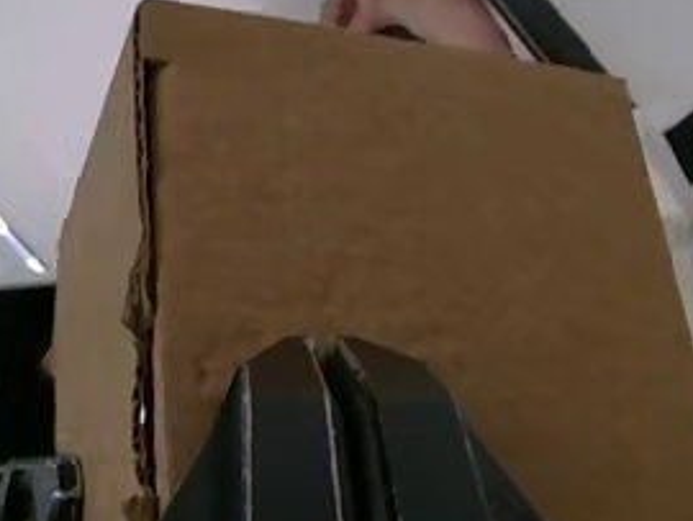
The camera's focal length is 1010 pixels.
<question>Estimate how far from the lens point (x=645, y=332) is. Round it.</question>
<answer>Around 12 cm.</answer>
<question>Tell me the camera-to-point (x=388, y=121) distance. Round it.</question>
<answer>12 cm, roughly.</answer>
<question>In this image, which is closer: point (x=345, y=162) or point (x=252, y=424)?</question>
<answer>Point (x=252, y=424) sits closer.</answer>
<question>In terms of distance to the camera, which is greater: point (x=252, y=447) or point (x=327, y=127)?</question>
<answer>It would be point (x=327, y=127).</answer>
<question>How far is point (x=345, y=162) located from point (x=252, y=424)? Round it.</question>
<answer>Close to 5 cm.</answer>
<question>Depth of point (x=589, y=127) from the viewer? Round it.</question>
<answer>The camera is 14 cm from point (x=589, y=127).</answer>
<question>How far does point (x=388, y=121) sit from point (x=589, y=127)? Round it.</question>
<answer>Roughly 3 cm in a straight line.</answer>
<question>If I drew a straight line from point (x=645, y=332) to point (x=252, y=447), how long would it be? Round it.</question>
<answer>The distance is about 7 cm.</answer>
